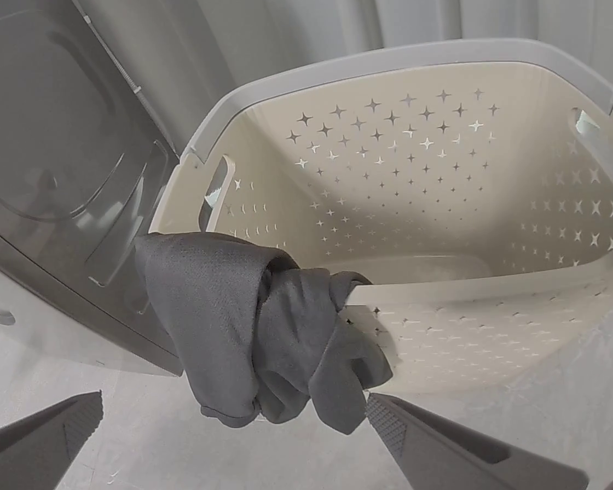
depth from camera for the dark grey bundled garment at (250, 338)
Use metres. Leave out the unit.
0.151
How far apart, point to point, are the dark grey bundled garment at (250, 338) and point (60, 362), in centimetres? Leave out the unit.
76.8
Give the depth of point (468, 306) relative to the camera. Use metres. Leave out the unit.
0.171
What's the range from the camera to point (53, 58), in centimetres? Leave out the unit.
23.8
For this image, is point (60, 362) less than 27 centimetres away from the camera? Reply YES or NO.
NO
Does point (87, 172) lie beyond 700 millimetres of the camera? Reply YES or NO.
NO
